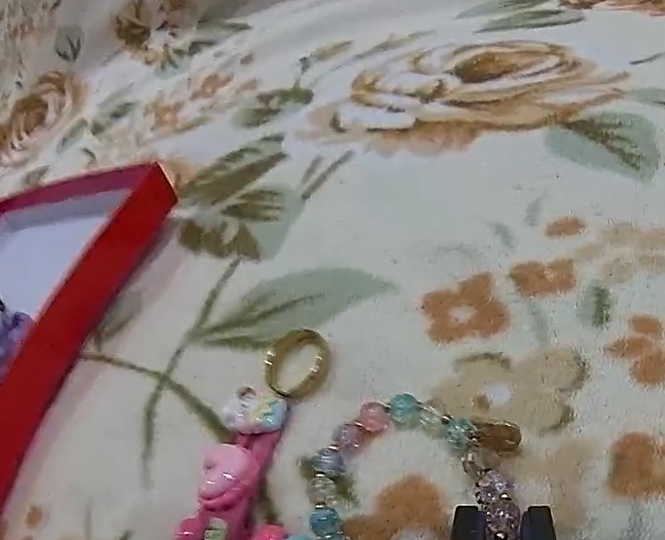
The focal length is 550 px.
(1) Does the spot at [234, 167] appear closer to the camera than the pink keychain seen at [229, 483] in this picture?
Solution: No
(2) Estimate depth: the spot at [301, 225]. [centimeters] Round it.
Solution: Roughly 23 centimeters.
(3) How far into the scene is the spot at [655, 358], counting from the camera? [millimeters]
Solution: Roughly 121 millimeters.
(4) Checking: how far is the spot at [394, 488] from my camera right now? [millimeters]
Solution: 130 millimeters, roughly.
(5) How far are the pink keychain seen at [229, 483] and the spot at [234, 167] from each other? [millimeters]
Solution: It's about 198 millimeters.
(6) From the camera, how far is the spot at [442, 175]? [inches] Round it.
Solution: Maybe 8 inches.
